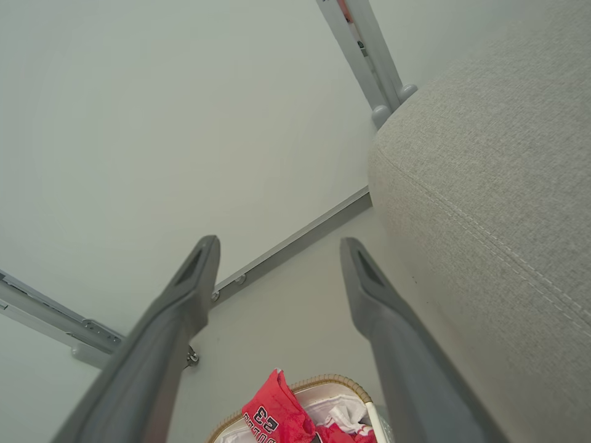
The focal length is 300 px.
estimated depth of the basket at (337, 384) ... 425 millimeters
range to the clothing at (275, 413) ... 430 millimeters
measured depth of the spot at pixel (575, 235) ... 193 millimeters
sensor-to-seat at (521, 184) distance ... 236 millimeters
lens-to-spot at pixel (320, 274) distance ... 801 millimeters
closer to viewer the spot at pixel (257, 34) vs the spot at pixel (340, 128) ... the spot at pixel (257, 34)
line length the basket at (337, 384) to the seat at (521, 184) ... 343 millimeters
